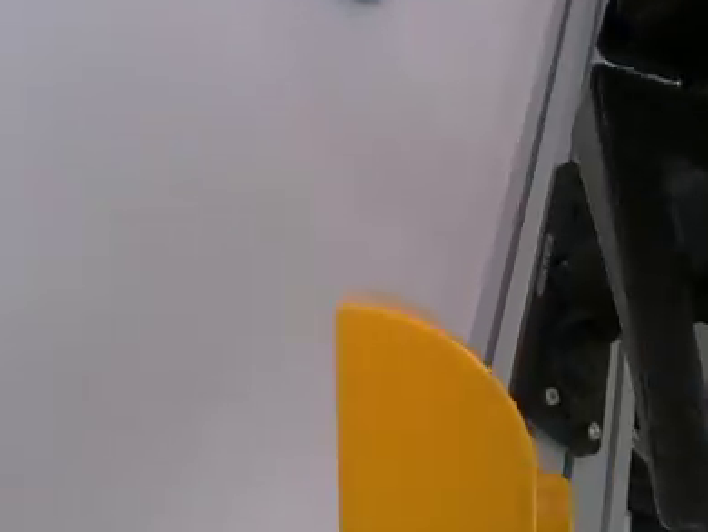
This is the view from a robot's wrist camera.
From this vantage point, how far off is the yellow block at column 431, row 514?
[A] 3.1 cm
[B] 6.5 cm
B

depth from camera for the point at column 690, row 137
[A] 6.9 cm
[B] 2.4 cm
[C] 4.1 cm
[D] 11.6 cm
D

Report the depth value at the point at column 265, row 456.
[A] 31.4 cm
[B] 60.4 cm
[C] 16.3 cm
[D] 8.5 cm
A

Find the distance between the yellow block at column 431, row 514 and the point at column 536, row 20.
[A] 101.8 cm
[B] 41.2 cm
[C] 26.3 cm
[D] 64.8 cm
D

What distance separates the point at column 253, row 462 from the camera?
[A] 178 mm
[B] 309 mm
B

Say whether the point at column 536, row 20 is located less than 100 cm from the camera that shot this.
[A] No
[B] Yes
B

